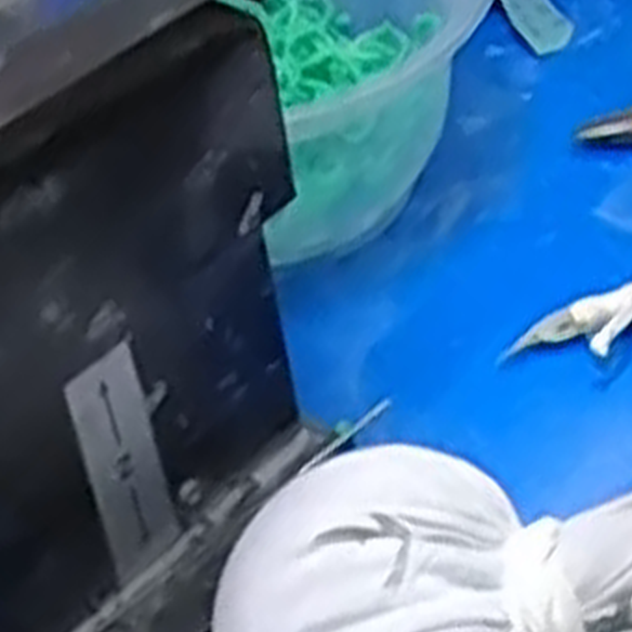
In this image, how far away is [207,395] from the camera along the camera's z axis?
276 mm

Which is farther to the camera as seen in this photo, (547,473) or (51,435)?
(547,473)

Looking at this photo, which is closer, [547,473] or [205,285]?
[205,285]

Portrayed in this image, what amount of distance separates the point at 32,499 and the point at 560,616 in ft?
0.297

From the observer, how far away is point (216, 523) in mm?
289

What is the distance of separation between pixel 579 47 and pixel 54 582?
0.785ft

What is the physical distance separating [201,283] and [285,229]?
0.300 feet

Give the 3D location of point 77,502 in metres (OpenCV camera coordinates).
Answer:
(-0.041, 0.033, 0.261)

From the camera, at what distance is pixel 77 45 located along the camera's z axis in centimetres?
18.1

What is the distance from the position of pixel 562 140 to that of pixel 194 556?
0.166 meters

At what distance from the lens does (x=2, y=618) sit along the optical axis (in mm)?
256

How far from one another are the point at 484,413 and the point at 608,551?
0.260 ft

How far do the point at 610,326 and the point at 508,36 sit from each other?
13.7 centimetres

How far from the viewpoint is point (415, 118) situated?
0.367 metres

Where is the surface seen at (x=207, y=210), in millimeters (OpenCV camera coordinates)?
(-18, -18, 250)

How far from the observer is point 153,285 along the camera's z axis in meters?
0.250

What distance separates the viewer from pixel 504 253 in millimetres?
363

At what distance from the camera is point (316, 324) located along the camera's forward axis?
1.146 feet

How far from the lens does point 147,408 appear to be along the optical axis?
265 mm

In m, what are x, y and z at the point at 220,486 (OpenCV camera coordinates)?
(-0.019, 0.033, 0.291)
